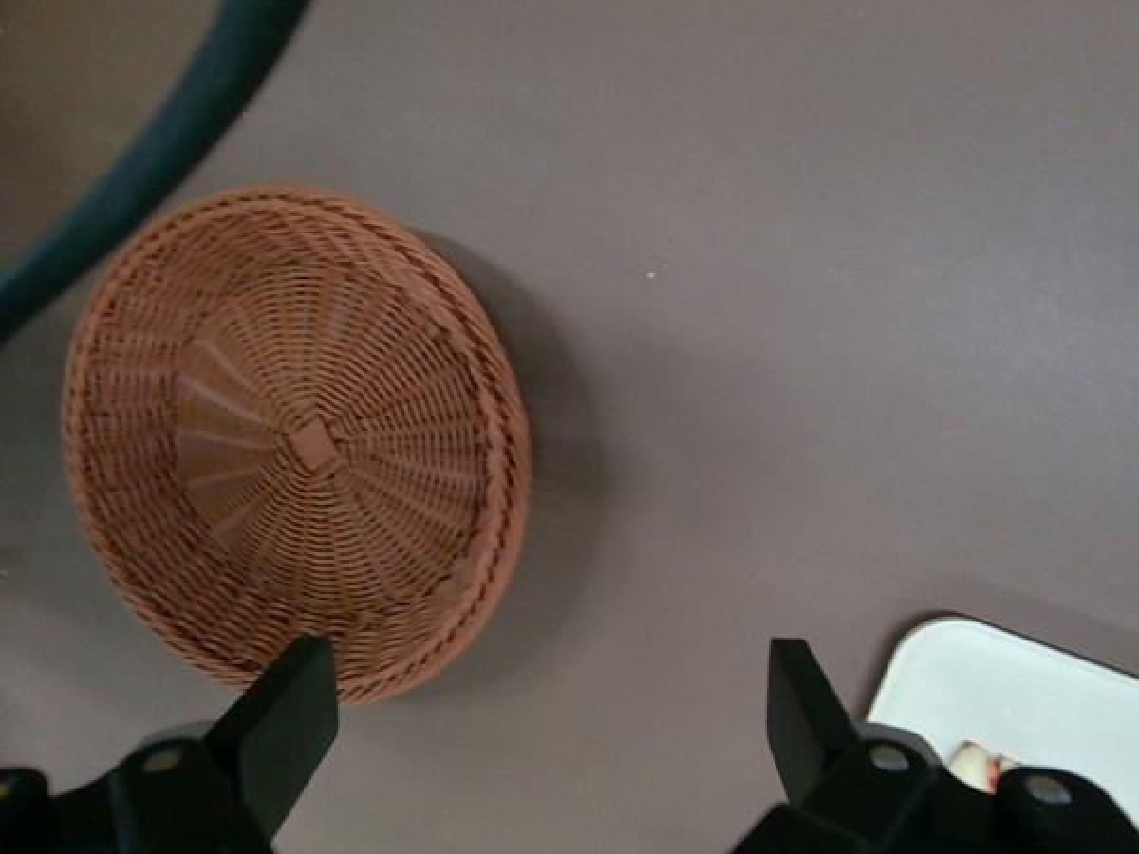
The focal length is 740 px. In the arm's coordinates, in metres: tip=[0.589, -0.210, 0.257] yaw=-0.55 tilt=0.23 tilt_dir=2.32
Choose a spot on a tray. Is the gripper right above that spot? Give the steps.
Tray: at (1082, 706)
Spot straight below the gripper: (687, 455)
Offset right in the image ~ 0.206 m
Offset up in the image ~ -0.128 m
Image right, in the arm's axes = (cos(yaw), sin(yaw)) = (cos(-0.55), sin(-0.55)) = (0.853, -0.523)
Image up, in the arm's axes = (-sin(yaw), cos(yaw)) = (0.523, 0.853)
Move = offset right * image right + offset up * image up = 0.206 * (0.853, -0.523) + (-0.128) * (0.523, 0.853) = (0.109, -0.217) m
New position = tip + move = (0.589, -0.210) + (0.109, -0.217) = (0.698, -0.427) m
Distance to move = sqrt(0.109**2 + (-0.217)**2) = 0.243 m
Lined up (within 0.02 m)? 0.243 >= 0.02, so no
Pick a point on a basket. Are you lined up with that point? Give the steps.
Basket: at (287, 439)
Spot straight below the gripper: (687, 455)
Offset right in the image ~ -0.239 m
Offset up in the image ~ 0.008 m
Image right, in the arm's axes = (cos(yaw), sin(yaw)) = (cos(-0.55), sin(-0.55)) = (0.853, -0.523)
Image up, in the arm's axes = (-sin(yaw), cos(yaw)) = (0.523, 0.853)
Move = offset right * image right + offset up * image up = -0.239 * (0.853, -0.523) + 0.008 * (0.523, 0.853) = (-0.200, 0.132) m
New position = tip + move = (0.589, -0.210) + (-0.200, 0.132) = (0.389, -0.078) m
Distance to move = sqrt((-0.200)**2 + 0.132**2) = 0.240 m
Lined up (within 0.02 m)? 0.240 >= 0.02, so no
